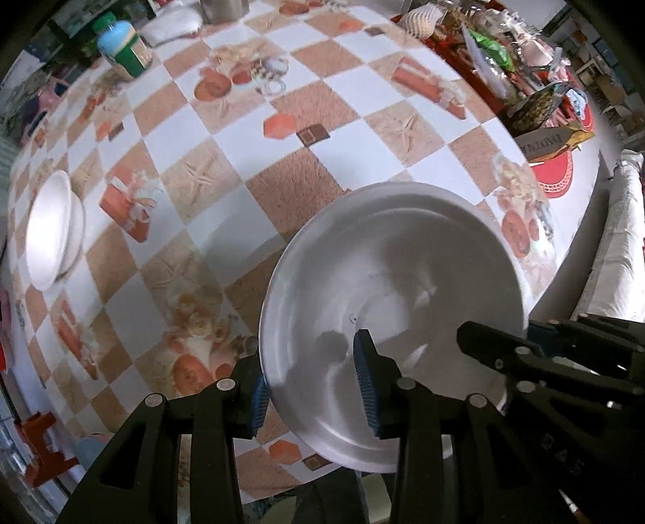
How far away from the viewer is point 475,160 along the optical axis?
8.00 inches

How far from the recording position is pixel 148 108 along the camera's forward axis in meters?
0.192

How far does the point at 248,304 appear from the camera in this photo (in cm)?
19.2

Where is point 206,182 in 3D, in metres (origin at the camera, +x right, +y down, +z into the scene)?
(-0.097, -0.081, 0.194)

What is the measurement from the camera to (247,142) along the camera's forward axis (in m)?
0.196

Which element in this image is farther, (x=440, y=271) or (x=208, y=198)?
(x=208, y=198)

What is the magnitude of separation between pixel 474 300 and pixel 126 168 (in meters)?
0.332

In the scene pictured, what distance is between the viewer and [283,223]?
0.196 meters

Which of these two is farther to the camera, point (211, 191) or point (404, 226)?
point (211, 191)

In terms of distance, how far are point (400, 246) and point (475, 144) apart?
0.197 m

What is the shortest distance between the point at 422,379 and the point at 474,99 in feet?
1.062

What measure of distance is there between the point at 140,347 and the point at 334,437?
0.196 m

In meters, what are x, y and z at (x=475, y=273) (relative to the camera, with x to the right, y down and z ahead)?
(0.093, -0.001, 0.124)

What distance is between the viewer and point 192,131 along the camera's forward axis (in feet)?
0.637

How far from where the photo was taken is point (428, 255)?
13.0 cm

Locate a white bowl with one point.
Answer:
[53, 230]

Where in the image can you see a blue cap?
(125,48)

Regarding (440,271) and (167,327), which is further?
(167,327)

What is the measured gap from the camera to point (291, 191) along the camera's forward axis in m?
0.197
